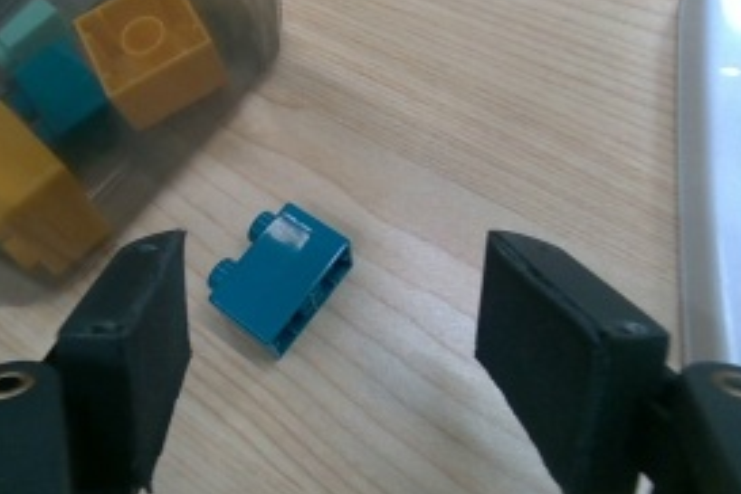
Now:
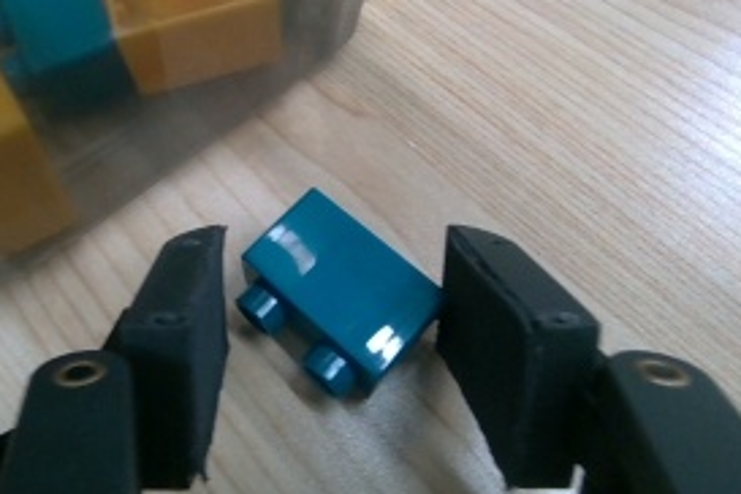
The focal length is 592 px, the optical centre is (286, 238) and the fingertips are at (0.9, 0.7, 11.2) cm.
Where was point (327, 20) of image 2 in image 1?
[256, 43]
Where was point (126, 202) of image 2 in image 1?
[142, 209]
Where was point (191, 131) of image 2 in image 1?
[177, 148]
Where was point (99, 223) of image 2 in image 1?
[126, 229]
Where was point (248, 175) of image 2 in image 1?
[225, 170]
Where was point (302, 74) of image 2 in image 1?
[249, 88]
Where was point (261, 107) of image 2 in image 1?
[224, 119]
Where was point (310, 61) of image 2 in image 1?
[252, 76]
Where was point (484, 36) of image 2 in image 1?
[380, 25]
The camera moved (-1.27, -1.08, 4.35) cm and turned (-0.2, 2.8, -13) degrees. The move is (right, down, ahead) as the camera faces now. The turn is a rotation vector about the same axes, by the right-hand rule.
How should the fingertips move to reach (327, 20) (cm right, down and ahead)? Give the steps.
In image 1: (256, 43)
Lens distortion: small
Without the rotation = (256, 43) rotated by (0.2, -2.8, 13) degrees = (272, 35)
Shift in x = 272 − 327 = -55 px
Pixels from centre = 272 − 286 = -14 px
Depth = (focal length × move right − pixels from centre × move ahead) / shift = (592 × (-1.27) − (-14) × 4.35) / (-55) = (-751.84 − (-60.9)) / (-55) = -690.94 / (-55) = 12.6 cm
Right of the camera = (x − centre x) × depth / focal length = (327 − 286) × 12.6 / 592 = 0.9 cm
Down from the camera = (y − centre y) × depth / focal length = (20 − 238) × 12.6 / 592 = -4.6 cm
Offset = (right, down, depth) − fingertips = (0.9, -4.6, 12.6) − (0.9, 0.7, 11.2) = (0.0, -5.3, 1.4) cm
Between the fingers? no
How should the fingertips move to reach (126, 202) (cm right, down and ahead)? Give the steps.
In image 1: (142, 209)
Lens distortion: small
Without the rotation = (142, 209) rotated by (0.2, -2.8, 13) degrees = (122, 171)
Shift in y = 171 − 202 = -31 px
Pixels from centre = 171 − 238 = -67 px
Depth = (focal length × move down − pixels from centre × move ahead) / shift = (592 × (-1.08) − (-67) × 4.35) / (-31) = (-639.36 − (-291.45)) / (-31) = -347.91 / (-31) = 11.2 cm
Right of the camera = (x − centre x) × depth / focal length = (126 − 286) × 11.2 / 592 = -3.0 cm
Down from the camera = (y − centre y) × depth / focal length = (202 − 238) × 11.2 / 592 = -0.7 cm
Offset = (right, down, depth) − fingertips = (-3.0, -0.7, 11.2) − (0.9, 0.7, 11.2) = (-3.9, -1.4, 0.0) cm
Between the fingers? maybe
